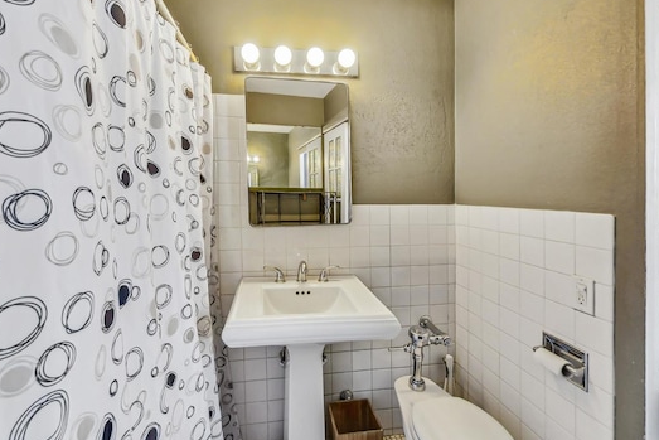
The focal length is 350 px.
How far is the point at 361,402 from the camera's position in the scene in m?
1.79

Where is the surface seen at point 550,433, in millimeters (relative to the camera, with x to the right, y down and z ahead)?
(798, 767, 1270)

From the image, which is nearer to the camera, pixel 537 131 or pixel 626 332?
pixel 626 332

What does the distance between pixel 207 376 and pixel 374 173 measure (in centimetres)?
120

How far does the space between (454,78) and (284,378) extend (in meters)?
1.81

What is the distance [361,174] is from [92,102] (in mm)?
1373

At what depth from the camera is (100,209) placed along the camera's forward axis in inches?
24.6

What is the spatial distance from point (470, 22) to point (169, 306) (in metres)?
1.83

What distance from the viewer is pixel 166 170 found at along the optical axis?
100 centimetres

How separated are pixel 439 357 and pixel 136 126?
1.81m

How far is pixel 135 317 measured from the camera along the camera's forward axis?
808mm

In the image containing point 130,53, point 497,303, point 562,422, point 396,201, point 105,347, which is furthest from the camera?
point 396,201

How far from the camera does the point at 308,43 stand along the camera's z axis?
1.78 metres

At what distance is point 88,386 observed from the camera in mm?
600

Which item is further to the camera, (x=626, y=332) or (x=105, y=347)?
(x=626, y=332)

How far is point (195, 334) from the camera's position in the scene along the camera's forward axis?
3.80 feet

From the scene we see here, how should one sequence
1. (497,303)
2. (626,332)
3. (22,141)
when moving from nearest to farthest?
(22,141) < (626,332) < (497,303)

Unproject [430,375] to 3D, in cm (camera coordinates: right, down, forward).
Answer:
(56, 85, 195)

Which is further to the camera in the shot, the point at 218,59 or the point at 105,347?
the point at 218,59

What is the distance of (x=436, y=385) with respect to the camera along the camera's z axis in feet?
5.80

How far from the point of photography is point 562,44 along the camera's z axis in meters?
1.17

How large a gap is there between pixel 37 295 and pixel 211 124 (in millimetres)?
1252

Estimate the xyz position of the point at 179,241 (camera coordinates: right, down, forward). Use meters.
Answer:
(-0.44, 0.06, 1.07)
